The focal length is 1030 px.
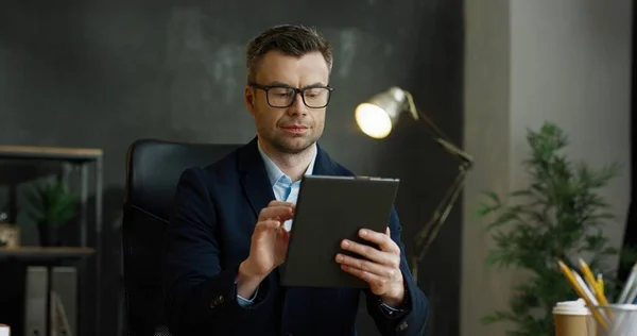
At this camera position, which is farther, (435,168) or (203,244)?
(435,168)

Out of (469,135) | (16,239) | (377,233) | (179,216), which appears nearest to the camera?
(377,233)

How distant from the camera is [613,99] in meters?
4.08

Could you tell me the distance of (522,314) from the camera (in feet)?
12.2

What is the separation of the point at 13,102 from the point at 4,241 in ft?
1.85

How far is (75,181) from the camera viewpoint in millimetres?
4000

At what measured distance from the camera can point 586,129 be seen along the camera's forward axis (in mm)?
4074

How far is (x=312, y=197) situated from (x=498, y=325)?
275cm

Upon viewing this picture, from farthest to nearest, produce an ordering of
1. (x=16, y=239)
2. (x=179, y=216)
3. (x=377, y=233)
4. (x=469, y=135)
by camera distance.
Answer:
(x=469, y=135) → (x=16, y=239) → (x=179, y=216) → (x=377, y=233)

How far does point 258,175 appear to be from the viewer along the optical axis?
6.64ft

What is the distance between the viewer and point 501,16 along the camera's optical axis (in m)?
4.17

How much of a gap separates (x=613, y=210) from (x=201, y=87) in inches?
67.0

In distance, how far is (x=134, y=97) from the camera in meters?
4.05

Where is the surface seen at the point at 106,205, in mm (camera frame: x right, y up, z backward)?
(-826, -147, -4016)

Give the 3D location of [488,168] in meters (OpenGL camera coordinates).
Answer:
(0.70, 0.00, -4.21)

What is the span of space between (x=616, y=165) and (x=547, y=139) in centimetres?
43

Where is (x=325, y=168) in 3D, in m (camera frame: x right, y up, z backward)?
(0.01, 0.00, -2.05)

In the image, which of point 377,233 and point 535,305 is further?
point 535,305

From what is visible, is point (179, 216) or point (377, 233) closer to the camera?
point (377, 233)

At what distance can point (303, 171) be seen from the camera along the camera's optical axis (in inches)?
80.1

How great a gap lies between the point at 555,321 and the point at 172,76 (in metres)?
2.81

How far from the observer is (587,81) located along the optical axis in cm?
408

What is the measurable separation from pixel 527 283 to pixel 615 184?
52cm
